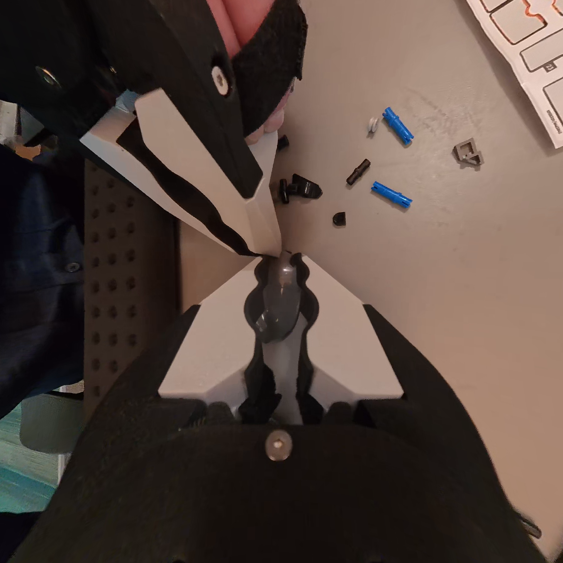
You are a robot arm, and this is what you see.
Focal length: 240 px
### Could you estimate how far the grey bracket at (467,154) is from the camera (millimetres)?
124

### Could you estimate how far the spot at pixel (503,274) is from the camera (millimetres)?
118

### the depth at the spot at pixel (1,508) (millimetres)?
1548

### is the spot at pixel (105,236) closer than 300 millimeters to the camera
yes

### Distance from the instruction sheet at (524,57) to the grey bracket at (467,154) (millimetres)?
48

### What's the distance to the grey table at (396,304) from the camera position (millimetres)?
135

